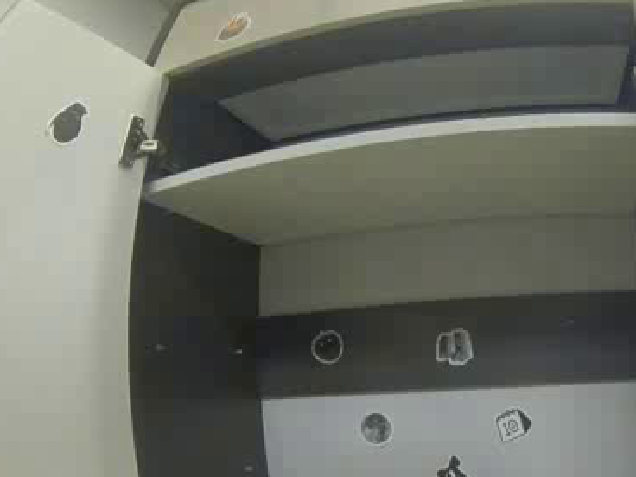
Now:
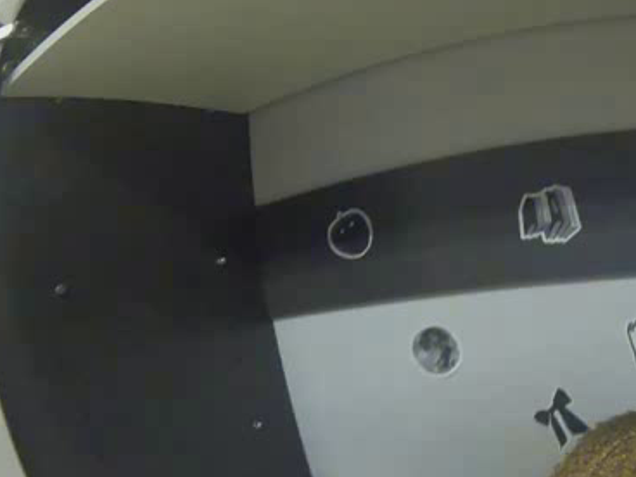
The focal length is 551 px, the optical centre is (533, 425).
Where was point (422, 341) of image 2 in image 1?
[368, 421]
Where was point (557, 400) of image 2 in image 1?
[451, 463]
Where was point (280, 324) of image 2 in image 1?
[267, 402]
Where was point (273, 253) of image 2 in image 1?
[269, 352]
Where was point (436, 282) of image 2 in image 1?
[378, 384]
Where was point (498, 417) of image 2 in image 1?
[414, 473]
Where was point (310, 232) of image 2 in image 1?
[297, 342]
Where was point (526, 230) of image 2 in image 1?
[439, 355]
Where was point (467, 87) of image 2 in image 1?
[412, 258]
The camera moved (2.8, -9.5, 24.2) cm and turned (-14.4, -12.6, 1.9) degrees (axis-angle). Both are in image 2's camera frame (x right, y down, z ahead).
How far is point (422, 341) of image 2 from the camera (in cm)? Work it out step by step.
Same point in image 1: (368, 421)
Lens distortion: too large to triangulate
Depth by eye ~ 44.1 cm
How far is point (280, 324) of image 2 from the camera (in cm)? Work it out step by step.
Same point in image 1: (267, 402)
Lens distortion: too large to triangulate
Depth by eye ~ 46.7 cm
